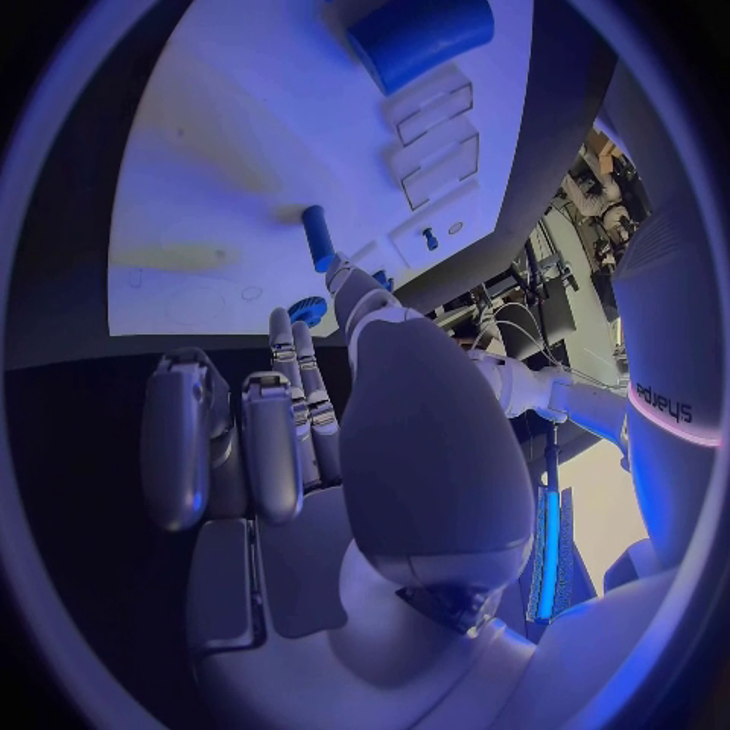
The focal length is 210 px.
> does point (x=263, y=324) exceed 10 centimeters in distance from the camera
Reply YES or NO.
YES
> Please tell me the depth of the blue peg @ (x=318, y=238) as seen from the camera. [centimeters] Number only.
12.8
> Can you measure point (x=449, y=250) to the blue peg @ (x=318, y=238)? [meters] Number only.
0.256
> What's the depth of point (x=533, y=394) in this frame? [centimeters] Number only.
35.9
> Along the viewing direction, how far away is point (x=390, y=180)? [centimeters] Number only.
14.4
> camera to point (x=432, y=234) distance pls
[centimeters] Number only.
23.2
